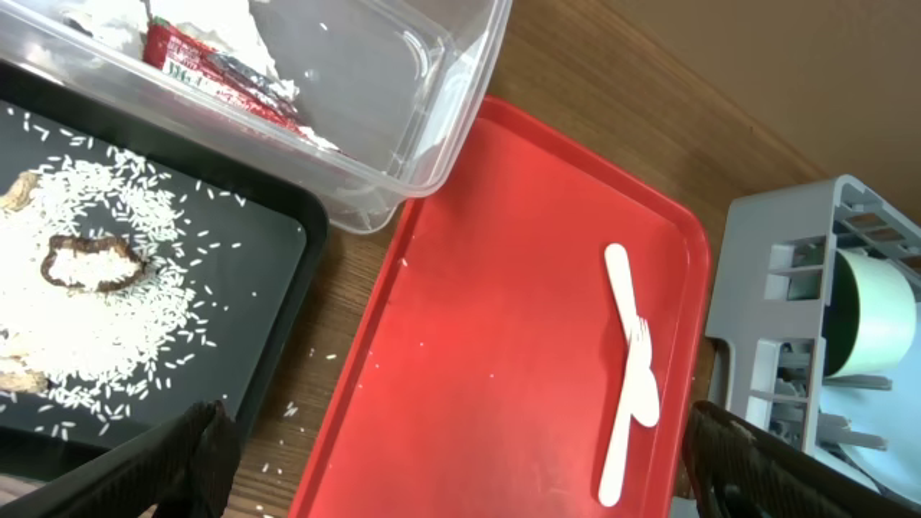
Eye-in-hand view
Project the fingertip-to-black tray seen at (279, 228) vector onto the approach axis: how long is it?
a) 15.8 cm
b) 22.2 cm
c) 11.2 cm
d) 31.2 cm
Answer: b
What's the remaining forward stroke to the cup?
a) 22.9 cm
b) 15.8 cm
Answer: a
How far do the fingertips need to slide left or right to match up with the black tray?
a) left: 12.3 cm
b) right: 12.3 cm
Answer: a
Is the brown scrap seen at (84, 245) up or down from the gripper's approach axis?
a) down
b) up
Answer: a
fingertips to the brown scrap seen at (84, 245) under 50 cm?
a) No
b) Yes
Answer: b
